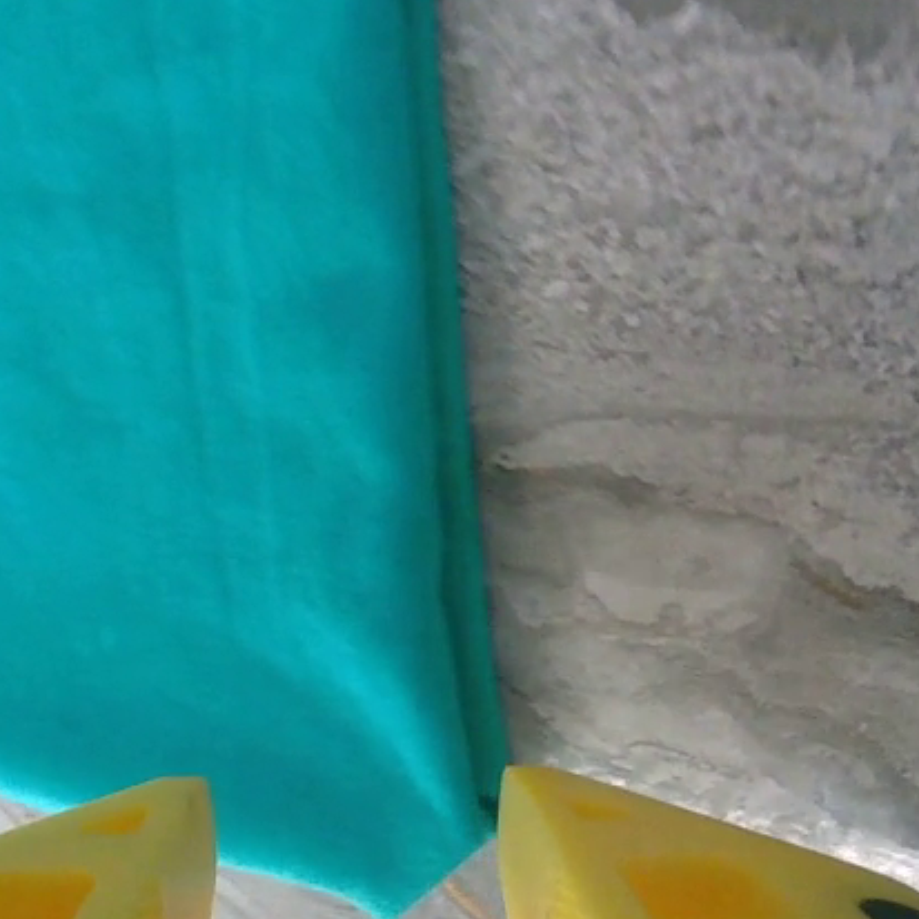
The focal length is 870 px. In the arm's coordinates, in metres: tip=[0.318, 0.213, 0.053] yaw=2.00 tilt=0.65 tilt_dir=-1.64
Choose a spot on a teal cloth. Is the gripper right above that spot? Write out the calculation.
Teal cloth: pixel (50, 361)
Spot straight below the gripper: (500, 699)
Offset right in the picture ≈ -0.084 m
Offset up in the picture ≈ 0.049 m
Picture right, in the arm's axes = (cos(yaw), sin(yaw)) = (cos(2.00), sin(2.00)) = (-0.416, 0.909)
Picture up, in the arm's axes = (-sin(yaw), cos(yaw)) = (-0.909, -0.416)
Move = offset right × picture right + offset up × picture up = -0.084 × (-0.416, 0.909) + 0.049 × (-0.909, -0.416) = (-0.010, -0.097) m
Goal = tip + move = (0.318, 0.213) + (-0.010, -0.097) = (0.308, 0.116) m
Length of the move = √((-0.010)² + (-0.097)²) = 0.098 m
Lined up (within 0.02 m)? 0.098 ≥ 0.02, so no
